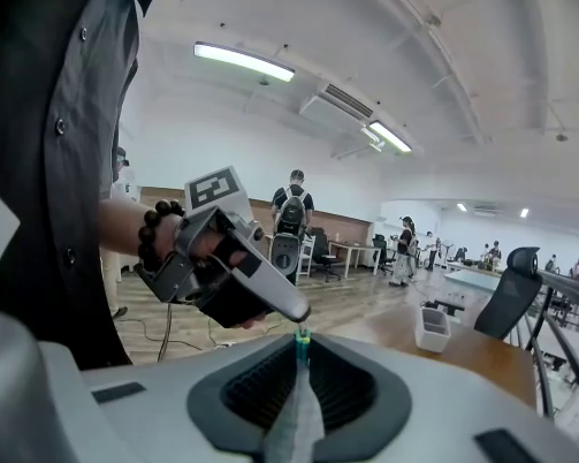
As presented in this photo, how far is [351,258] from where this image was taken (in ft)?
14.791

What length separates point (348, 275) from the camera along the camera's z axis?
3.668 meters

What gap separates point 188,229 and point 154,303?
2.313 metres

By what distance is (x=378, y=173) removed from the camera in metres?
4.414

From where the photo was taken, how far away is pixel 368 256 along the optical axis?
14.902ft

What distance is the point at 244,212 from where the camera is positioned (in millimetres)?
194

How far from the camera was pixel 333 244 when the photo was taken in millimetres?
3955

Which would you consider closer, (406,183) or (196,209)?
(196,209)

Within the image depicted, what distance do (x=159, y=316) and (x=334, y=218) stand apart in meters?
3.755

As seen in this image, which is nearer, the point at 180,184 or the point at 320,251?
the point at 180,184

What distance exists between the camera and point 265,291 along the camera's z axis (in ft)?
0.457

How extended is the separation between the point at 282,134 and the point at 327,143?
1077 millimetres

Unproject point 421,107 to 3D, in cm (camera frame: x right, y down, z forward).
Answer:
(220.6, -219.5, 217.9)

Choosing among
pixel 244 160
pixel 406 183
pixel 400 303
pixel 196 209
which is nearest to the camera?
pixel 196 209

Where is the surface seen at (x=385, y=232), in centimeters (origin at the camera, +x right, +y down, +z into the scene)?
(274.7, -1.7, 457.7)

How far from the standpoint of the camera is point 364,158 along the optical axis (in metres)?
4.169

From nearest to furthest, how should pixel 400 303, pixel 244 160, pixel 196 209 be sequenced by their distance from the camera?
pixel 196 209
pixel 400 303
pixel 244 160

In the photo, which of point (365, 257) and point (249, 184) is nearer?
point (249, 184)

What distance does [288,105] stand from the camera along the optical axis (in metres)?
2.812

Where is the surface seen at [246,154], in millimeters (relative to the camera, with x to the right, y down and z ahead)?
(-804, -1439, 3125)

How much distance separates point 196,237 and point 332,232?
4.081 m

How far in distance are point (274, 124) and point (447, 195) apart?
12.840 ft

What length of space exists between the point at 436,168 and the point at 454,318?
372.0 cm
